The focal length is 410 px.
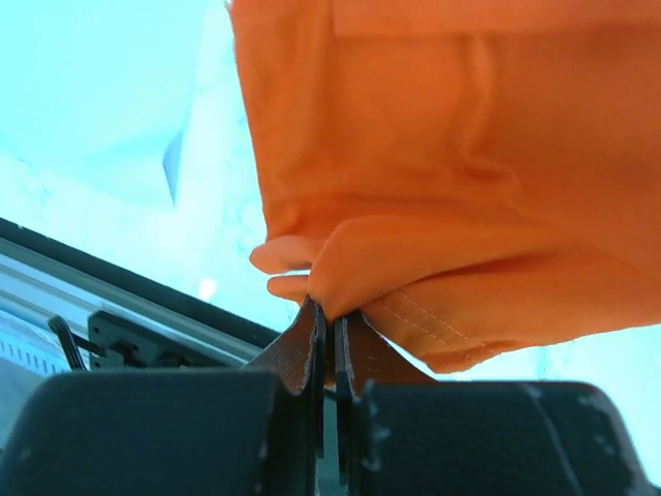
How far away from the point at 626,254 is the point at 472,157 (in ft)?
0.279

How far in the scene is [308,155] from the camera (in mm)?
220

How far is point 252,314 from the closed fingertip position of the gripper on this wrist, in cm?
16.5

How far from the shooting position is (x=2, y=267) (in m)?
0.363

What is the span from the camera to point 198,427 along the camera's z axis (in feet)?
0.102

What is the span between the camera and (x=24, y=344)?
15.61 inches

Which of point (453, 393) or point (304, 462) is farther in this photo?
point (304, 462)

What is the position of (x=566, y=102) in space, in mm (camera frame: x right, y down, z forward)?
(105, -67, 183)

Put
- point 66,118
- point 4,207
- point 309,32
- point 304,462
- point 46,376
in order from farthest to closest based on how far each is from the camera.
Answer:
point 46,376 > point 4,207 > point 66,118 > point 309,32 > point 304,462

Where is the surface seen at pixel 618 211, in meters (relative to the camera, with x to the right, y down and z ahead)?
(0.132, -0.018, 0.188)

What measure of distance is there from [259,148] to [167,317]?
0.186 meters

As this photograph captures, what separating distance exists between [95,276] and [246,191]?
0.177 metres

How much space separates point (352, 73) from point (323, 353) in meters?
0.164

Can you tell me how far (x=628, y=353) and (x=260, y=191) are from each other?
9.05 inches

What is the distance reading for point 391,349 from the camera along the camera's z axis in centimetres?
9.2

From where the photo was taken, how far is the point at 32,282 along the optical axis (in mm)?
359

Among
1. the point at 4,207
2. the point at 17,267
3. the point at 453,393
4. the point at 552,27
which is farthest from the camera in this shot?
the point at 17,267

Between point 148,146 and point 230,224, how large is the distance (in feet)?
0.247

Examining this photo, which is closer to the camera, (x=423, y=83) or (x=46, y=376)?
(x=423, y=83)

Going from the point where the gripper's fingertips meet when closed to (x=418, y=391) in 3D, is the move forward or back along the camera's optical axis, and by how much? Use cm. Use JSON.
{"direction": "back", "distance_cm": 11.6}

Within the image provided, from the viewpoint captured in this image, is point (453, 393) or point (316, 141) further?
point (316, 141)

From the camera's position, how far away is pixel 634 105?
0.177 meters

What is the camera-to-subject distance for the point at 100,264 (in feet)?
1.090

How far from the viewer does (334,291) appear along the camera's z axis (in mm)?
125

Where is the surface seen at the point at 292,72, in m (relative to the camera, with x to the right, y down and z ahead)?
(-0.023, -0.094, 0.214)

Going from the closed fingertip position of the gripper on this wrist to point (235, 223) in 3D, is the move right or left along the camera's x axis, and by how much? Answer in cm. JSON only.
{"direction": "left", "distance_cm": 6.6}

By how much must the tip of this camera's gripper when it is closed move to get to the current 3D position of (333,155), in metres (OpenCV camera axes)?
(0.000, -0.069, 0.069)
